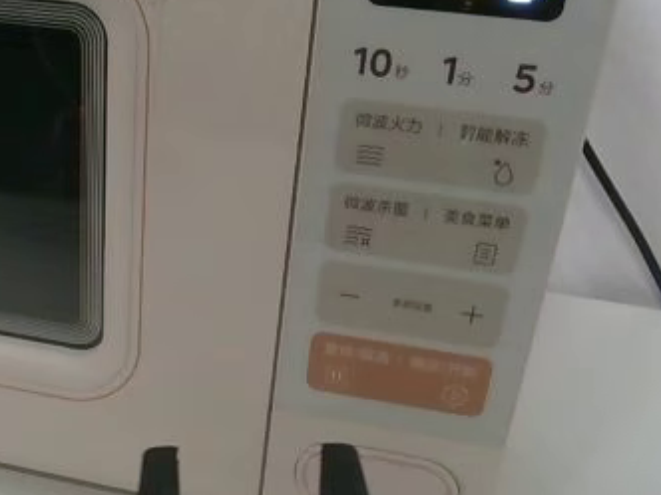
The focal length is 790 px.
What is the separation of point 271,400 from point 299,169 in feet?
0.29

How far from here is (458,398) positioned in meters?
0.27

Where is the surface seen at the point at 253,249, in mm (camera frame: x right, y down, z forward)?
(-26, 1, 257)

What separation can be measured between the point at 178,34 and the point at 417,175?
8.4 centimetres

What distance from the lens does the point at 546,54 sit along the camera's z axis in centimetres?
22.6

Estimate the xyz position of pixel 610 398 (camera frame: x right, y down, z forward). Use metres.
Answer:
(0.149, 0.081, 0.449)

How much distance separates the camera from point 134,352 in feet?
0.91

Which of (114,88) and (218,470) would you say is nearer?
(114,88)

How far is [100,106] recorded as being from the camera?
0.24 metres

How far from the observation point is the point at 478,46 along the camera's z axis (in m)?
0.23

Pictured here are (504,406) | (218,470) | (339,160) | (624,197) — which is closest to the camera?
(339,160)

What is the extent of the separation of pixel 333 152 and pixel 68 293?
0.11m

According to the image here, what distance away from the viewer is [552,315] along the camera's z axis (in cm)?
53.6

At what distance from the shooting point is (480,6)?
22.2 cm

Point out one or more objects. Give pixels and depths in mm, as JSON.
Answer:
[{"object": "orange key", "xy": [399, 376], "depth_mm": 271}, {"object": "control panel", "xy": [450, 197], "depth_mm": 245}, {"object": "button", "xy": [387, 488], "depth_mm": 289}]

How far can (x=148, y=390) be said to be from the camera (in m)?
0.28

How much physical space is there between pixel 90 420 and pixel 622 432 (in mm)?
272

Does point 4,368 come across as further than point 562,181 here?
Yes
